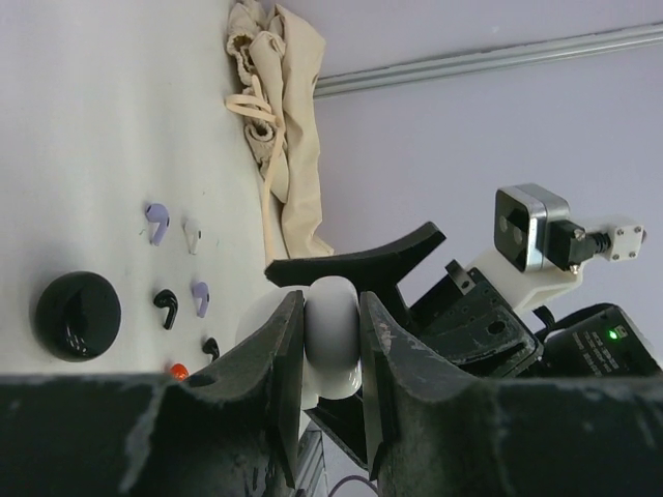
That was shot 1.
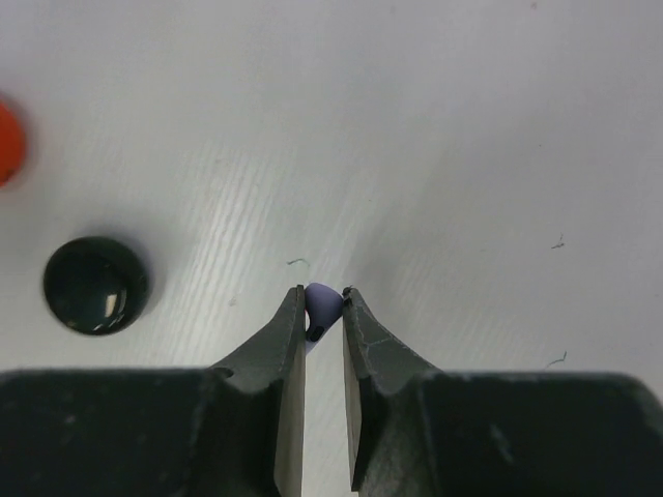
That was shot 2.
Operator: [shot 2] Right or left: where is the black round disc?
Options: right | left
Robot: left
